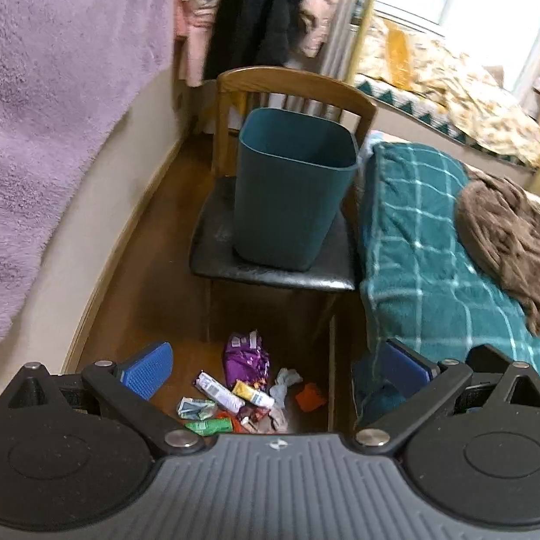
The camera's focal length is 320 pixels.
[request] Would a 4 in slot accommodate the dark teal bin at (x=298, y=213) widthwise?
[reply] No.
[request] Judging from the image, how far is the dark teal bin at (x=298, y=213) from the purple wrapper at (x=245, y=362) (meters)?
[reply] 0.601 m.
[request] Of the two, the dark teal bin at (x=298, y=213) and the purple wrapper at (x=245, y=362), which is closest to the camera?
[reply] The dark teal bin.
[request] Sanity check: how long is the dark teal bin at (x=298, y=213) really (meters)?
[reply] 0.353 m.
